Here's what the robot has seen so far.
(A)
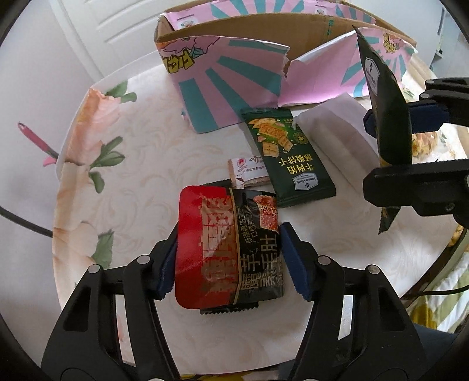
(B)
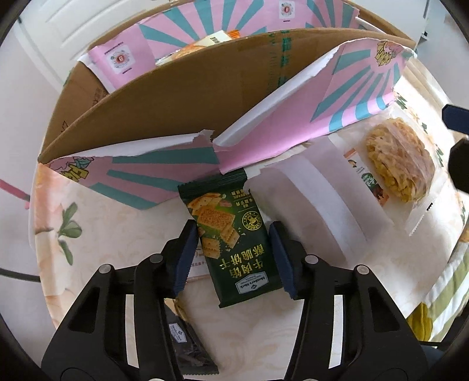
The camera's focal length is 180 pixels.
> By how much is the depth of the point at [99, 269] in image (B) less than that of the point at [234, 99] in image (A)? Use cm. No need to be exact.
8
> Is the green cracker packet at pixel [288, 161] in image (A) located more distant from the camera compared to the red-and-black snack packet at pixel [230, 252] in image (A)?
yes
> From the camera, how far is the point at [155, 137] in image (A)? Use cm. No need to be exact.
18
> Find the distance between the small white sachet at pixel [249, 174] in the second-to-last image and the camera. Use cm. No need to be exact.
14
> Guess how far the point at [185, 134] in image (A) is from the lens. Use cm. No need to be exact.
17
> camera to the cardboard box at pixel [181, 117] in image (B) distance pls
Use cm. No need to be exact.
7
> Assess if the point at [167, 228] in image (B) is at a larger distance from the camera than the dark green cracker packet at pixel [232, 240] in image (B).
yes
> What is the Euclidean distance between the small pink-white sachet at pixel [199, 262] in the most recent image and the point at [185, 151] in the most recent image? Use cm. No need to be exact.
8
